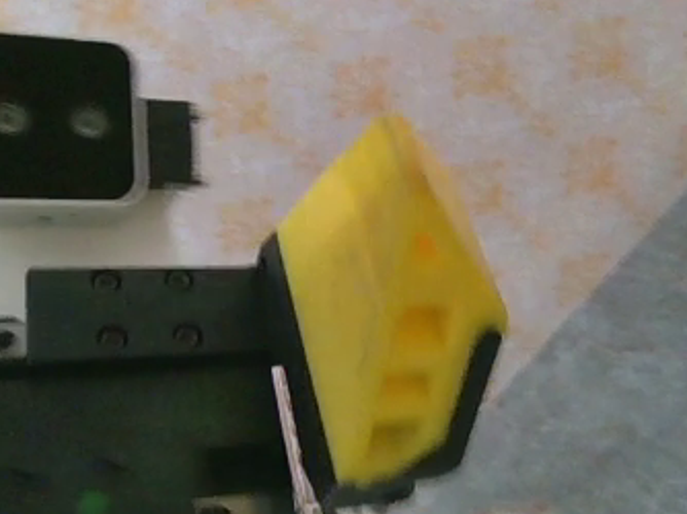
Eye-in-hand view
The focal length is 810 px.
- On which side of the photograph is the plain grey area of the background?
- The plain grey area is on the right side.
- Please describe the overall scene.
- A dark mechanical device with a pointed yellow end extends in from the left, and a black and silver module with two round features sits above it. Behind them is a pale surface with a faded orange pattern, and a plain grey area lies to the right. A thin, light-coloured strip is visible near the bottom.
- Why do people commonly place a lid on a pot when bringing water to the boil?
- A lid traps heat and steam, so the water boils sooner.
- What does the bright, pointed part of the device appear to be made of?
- It appears to be made of plastic or a rubber-like material.
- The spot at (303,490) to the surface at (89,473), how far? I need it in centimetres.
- Approx. 4.3 centimeters
